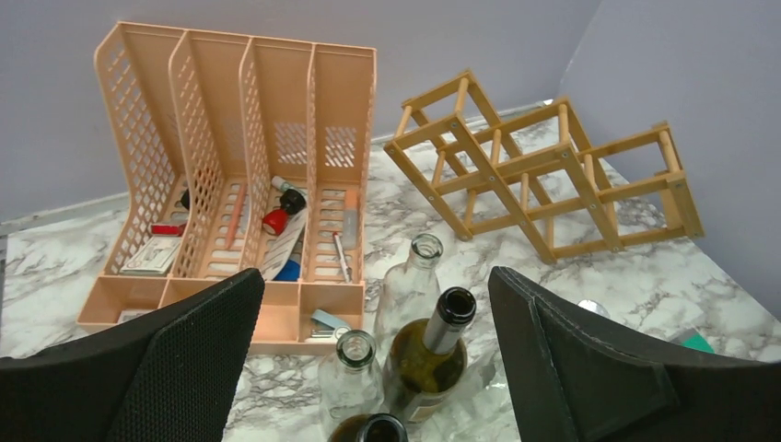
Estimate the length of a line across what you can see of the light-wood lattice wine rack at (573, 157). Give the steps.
True size ≈ 43.7 cm
Edge pixels: (394, 136), (698, 217)
Size in pixels = √((698 − 394)² + (217 − 136)²) = 315 px
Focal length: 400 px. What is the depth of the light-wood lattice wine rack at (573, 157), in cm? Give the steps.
Distance = focal length × true size / size in pixels = 400 × 43.7 / 315 = 55.5 cm
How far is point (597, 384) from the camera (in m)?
0.075
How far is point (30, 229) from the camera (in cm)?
60.7
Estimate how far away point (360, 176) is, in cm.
72.0
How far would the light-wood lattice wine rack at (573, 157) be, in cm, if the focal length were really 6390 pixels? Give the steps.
Distance = focal length × true size / size in pixels = 6390 × 43.7 / 315 = 886.5 cm
